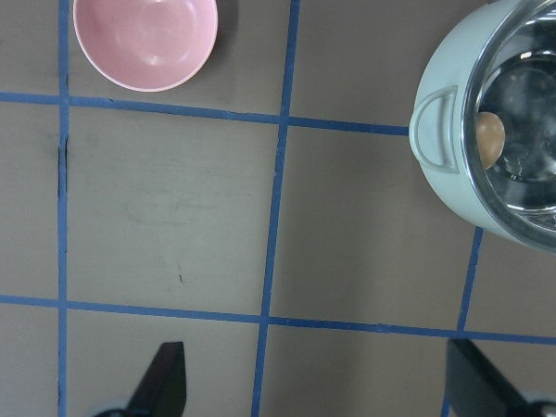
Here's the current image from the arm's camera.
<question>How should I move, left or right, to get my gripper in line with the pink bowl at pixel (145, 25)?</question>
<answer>Left.</answer>
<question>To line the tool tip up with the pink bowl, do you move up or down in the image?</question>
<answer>Up.</answer>
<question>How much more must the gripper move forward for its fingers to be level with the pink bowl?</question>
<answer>Roughly 308 millimeters.</answer>
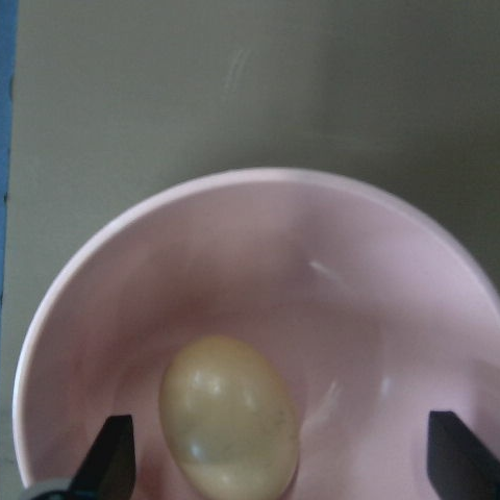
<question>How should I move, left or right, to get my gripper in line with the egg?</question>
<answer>Left.</answer>
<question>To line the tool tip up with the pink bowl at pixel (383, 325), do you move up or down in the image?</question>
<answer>Up.</answer>
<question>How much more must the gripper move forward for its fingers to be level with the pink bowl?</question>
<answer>Roughly 9 millimeters.</answer>
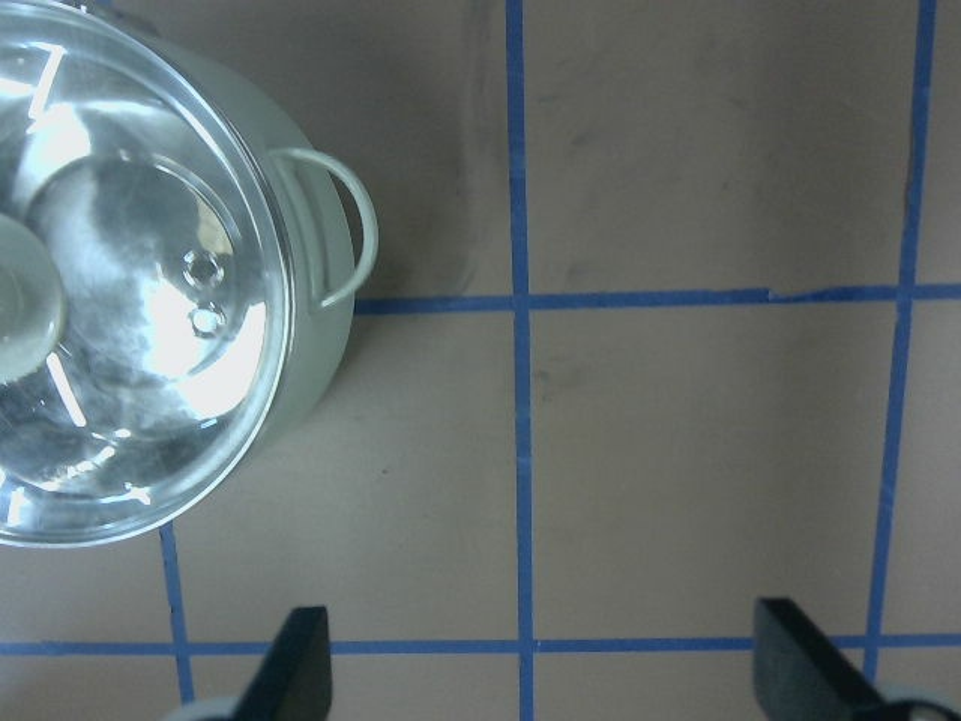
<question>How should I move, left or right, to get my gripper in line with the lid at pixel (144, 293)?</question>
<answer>Left.</answer>
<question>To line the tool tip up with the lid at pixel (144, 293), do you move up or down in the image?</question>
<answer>Up.</answer>
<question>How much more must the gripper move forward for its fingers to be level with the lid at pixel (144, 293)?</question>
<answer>Roughly 200 millimeters.</answer>
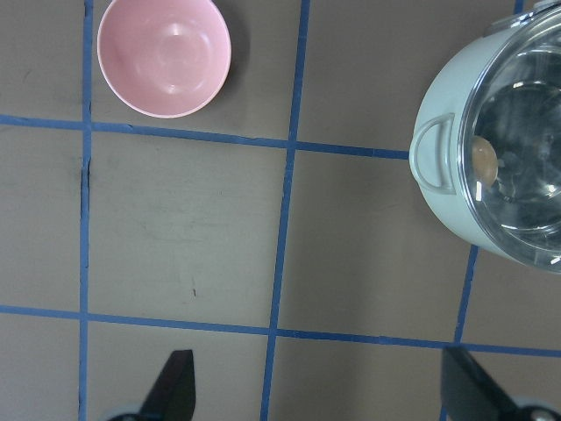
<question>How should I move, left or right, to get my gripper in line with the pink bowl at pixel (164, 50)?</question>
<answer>Left.</answer>
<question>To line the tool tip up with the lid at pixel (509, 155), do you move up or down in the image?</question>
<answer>Up.</answer>
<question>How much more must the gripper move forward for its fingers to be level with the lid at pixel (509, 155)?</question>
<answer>Roughly 297 millimeters.</answer>
